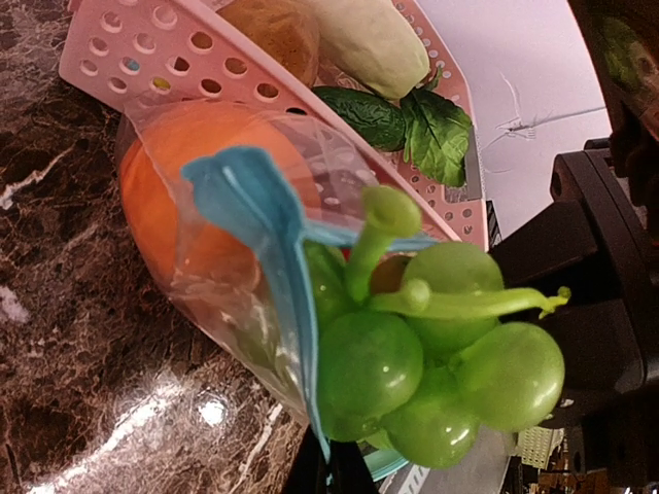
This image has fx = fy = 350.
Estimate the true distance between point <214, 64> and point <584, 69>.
about 63.1 cm
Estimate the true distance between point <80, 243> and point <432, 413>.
about 13.7 cm
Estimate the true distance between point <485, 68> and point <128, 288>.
about 63.8 cm
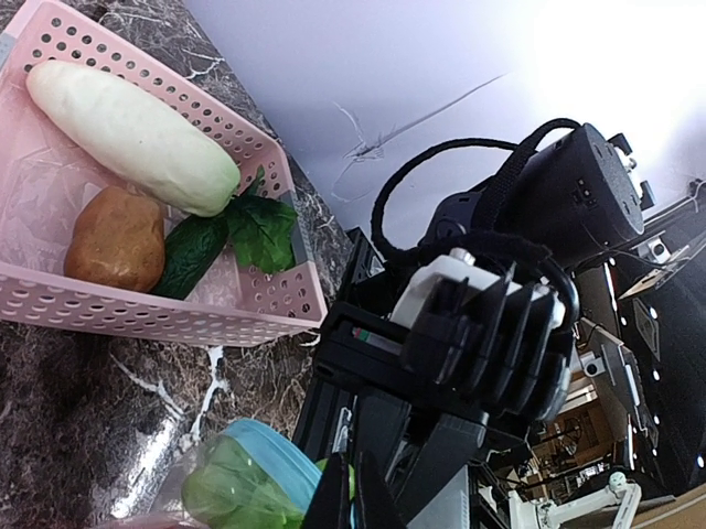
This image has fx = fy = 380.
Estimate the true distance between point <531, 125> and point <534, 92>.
about 6.3 cm
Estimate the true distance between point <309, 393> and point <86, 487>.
about 25.7 cm
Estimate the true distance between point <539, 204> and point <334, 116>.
about 57.0 cm
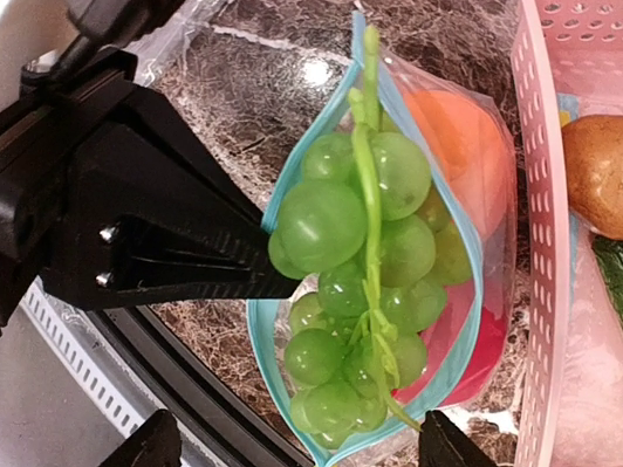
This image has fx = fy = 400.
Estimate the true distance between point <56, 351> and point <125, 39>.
about 35.0 cm
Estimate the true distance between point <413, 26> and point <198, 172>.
about 17.5 cm
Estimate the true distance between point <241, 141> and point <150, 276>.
about 14.7 cm
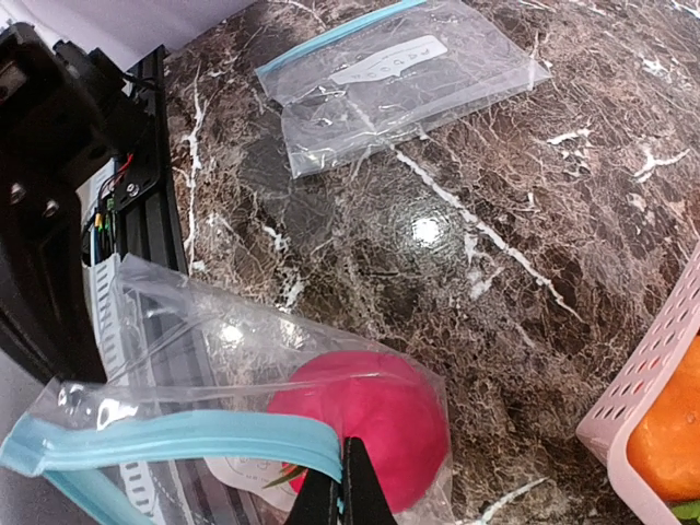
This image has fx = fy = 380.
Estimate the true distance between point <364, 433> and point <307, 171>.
about 20.8 cm
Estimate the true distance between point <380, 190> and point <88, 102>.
about 20.0 cm
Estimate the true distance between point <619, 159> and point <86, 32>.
about 68.3 cm
